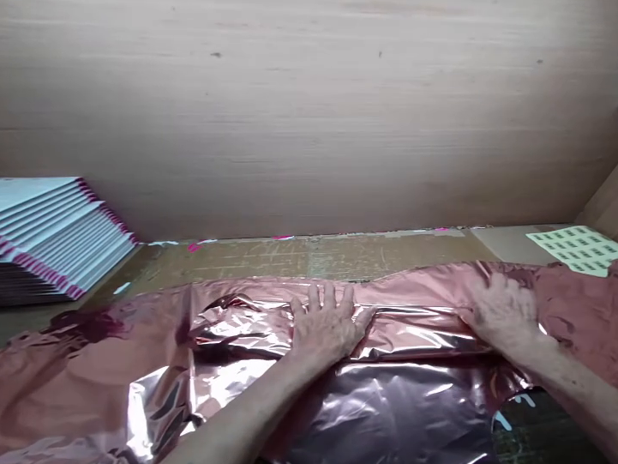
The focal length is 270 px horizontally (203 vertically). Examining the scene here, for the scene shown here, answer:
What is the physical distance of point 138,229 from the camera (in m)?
0.658

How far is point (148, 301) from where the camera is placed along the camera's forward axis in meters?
0.492

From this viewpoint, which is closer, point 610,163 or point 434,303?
point 434,303

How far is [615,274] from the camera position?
1.262 feet

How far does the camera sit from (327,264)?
1.724 feet

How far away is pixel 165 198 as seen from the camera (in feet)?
1.991

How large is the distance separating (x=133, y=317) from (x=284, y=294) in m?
0.216

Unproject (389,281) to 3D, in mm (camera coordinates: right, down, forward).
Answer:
(141, 115, 455)

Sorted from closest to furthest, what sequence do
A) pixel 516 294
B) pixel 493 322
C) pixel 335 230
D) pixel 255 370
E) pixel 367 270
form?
pixel 493 322 → pixel 516 294 → pixel 255 370 → pixel 367 270 → pixel 335 230

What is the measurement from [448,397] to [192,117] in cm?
63.9

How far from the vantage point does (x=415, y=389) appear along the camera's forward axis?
0.277 meters

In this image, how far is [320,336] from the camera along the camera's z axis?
1.093ft

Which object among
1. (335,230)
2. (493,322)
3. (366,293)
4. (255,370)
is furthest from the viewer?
(335,230)

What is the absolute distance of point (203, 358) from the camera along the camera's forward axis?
36.6 centimetres

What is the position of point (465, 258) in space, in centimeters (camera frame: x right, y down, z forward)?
(30.8, 6.8, 48.1)

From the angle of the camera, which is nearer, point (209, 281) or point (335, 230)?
point (209, 281)

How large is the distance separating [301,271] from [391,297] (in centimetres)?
18.0

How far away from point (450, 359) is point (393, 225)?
39.6 cm

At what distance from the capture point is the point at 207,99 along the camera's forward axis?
49.0cm

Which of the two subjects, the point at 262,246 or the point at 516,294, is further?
the point at 262,246

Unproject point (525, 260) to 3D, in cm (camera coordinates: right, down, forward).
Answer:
(77.0, 12.9, 81.8)

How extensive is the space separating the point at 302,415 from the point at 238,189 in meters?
0.484

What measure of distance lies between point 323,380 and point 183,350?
0.628 ft
